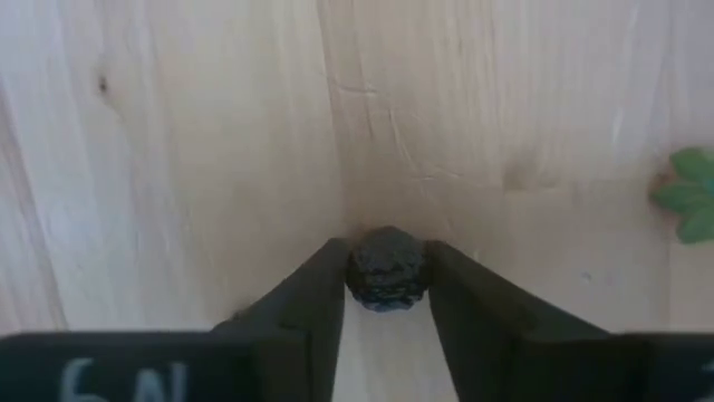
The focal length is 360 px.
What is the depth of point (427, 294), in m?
0.101
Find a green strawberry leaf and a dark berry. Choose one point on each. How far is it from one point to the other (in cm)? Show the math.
Green strawberry leaf: at (691, 195), depth ≈ 9.4 cm
Dark berry: at (386, 268), depth ≈ 9.1 cm
Offset in the image plane ≈ 8.3 cm
Depth offset = 9.4 − 9.1 = 0.3 cm
Straight-line distance = √(offset in the image plane² + depth offset²) = √(8.3² + 0.3²) = 8.3 cm
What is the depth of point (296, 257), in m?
0.101
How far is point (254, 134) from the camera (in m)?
0.095
